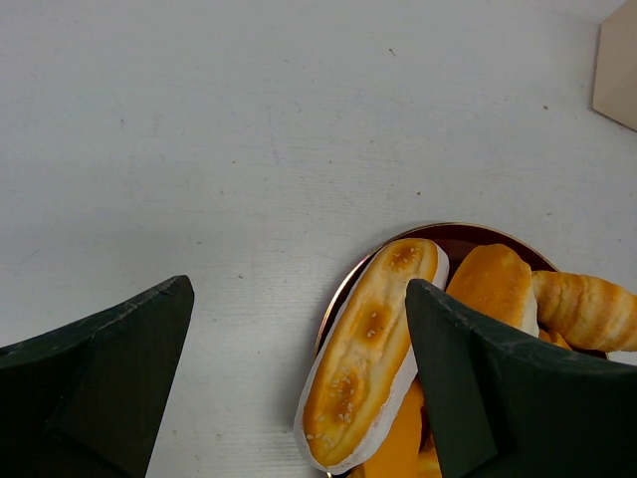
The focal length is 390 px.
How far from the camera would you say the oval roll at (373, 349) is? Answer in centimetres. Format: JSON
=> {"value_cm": 28.7}
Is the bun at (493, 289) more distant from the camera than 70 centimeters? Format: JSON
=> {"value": false}
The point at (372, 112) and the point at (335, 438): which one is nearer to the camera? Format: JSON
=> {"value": "point at (335, 438)"}
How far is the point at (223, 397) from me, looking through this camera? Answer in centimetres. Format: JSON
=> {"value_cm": 32.3}
